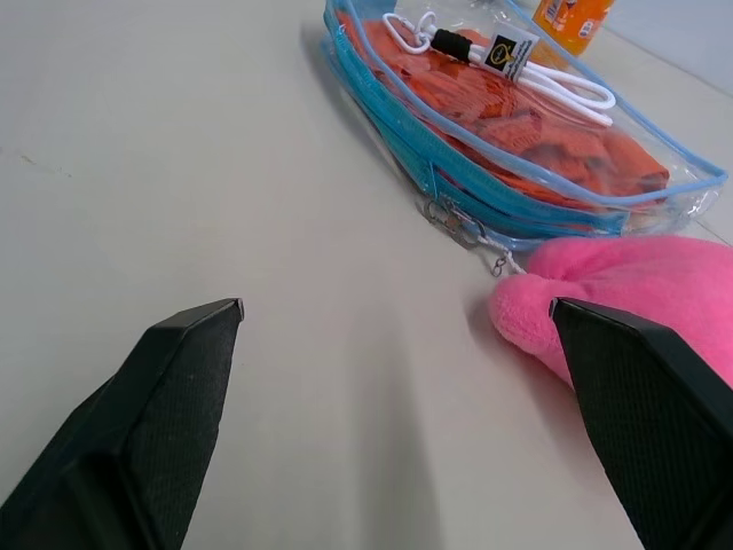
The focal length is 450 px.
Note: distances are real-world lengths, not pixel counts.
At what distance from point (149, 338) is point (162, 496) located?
0.076 feet

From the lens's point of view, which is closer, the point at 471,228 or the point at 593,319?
the point at 593,319

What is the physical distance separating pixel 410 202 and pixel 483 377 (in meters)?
0.101

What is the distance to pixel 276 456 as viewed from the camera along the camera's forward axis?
127 mm

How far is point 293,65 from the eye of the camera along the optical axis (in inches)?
11.97

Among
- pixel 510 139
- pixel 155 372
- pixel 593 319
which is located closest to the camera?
pixel 155 372

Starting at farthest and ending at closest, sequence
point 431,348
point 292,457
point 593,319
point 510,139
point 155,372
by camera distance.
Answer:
point 510,139 > point 431,348 > point 292,457 > point 593,319 > point 155,372

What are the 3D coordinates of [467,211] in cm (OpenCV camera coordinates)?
(5.1, -3.0, 21.5)

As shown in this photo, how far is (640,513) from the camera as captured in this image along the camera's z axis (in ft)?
0.230

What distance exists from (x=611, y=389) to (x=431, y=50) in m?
0.261

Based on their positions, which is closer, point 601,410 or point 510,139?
point 601,410

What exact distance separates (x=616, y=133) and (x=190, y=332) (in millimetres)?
293

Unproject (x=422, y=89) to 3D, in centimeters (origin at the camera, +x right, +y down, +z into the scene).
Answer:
(3.4, -10.2, 24.9)

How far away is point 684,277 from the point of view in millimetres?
151

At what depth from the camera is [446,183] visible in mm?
213

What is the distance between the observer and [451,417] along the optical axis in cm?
15.4

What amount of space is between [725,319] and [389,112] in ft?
0.540

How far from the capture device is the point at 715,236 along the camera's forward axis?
30.1 centimetres

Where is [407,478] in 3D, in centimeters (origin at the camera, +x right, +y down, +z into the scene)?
(1.4, 6.1, 13.6)

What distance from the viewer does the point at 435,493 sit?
135 mm

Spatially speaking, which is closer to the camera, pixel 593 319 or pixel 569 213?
pixel 593 319

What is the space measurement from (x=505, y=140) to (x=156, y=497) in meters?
0.222

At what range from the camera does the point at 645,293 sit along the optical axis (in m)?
0.152
